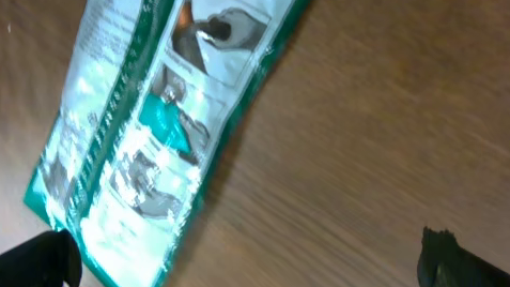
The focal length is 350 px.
How far do I shift left or right to line up with the package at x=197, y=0?
A: 0.9 inches to the left
B: 0.9 inches to the right
Answer: A: 0.9 inches to the left
Determine if the end effector, advanced 3 inches along its pointing direction, would still be short of the package.
A: No
B: Yes
Answer: B: Yes
How much up or down, in tool terms, separates the jaws' aim from the package?
A: 2.2 inches down
B: 2.2 inches up
Answer: B: 2.2 inches up
